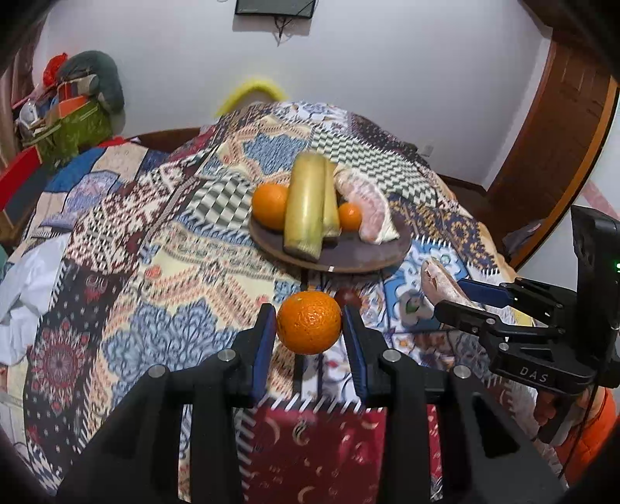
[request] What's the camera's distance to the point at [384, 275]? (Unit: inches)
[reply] Its depth is about 9.8 in.
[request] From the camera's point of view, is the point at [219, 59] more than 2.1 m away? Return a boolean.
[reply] False
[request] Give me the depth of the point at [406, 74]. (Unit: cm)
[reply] It's 109.0 cm away.
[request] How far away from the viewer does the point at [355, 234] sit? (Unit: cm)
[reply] The camera is 28.4 cm from the point at [355, 234].
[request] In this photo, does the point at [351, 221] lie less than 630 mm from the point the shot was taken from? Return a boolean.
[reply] True
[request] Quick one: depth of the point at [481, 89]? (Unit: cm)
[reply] 110.4 cm.
